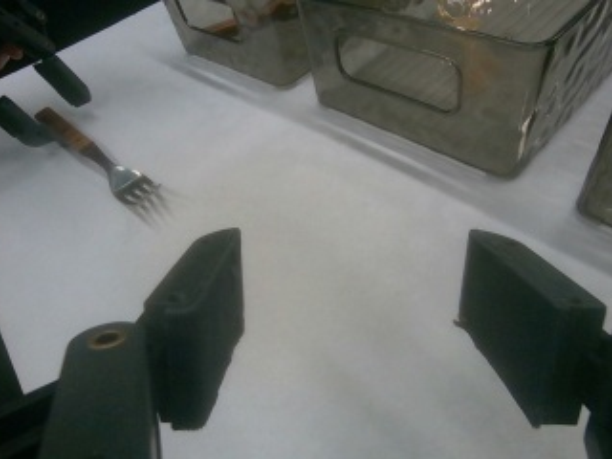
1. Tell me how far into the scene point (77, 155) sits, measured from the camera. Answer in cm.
32
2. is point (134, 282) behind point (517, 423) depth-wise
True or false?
true
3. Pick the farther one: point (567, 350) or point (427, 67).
point (427, 67)
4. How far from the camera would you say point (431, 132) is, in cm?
24
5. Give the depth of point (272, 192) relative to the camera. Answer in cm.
25
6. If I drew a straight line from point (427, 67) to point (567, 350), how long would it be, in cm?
21
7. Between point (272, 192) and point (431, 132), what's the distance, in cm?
10
